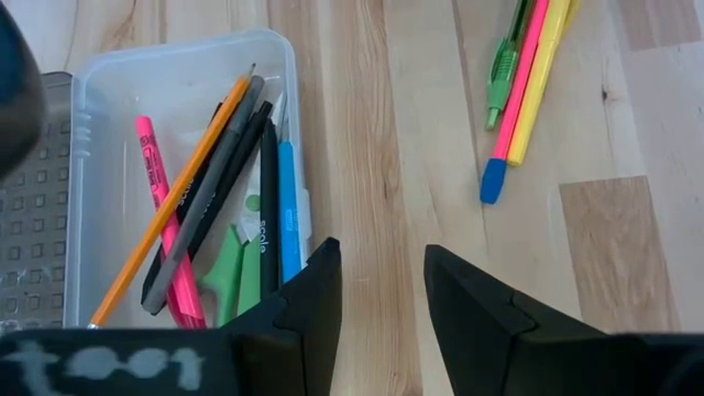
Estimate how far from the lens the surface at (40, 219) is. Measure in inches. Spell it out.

Nine inches.

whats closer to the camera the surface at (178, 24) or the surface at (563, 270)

The surface at (563, 270).

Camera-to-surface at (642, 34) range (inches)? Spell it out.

Eight inches.

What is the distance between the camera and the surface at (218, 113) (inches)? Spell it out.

Eight inches.

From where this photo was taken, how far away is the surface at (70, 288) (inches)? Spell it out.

Seven inches.

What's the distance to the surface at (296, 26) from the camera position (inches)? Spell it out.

Nine inches.

